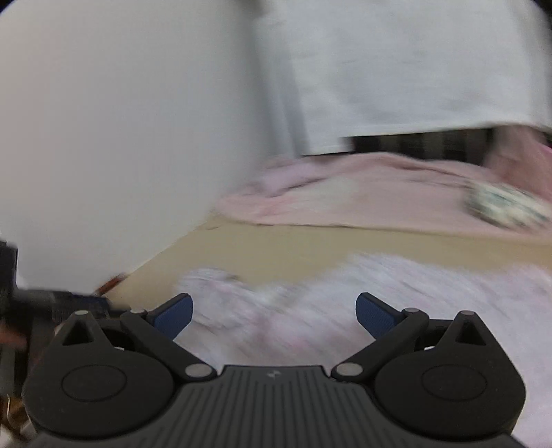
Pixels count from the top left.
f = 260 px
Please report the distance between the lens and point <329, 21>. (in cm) 46.3 centimeters
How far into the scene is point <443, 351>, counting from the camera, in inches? 2.2 inches
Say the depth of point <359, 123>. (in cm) 58.4 centimeters
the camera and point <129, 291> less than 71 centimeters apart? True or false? True
